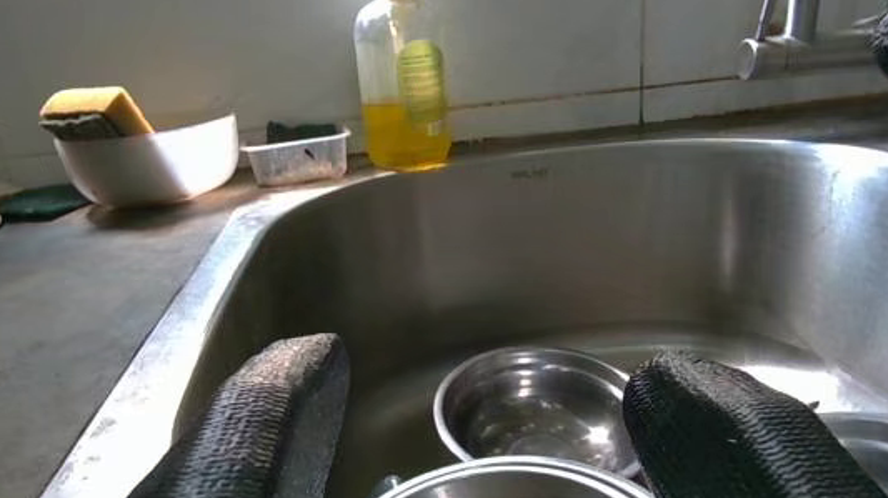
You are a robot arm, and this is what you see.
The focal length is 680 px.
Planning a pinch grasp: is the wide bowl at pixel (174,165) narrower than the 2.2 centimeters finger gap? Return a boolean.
false
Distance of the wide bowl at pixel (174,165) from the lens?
The wide bowl at pixel (174,165) sits about 48.6 centimeters away.
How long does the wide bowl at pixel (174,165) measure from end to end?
Probably 12.0 centimeters.
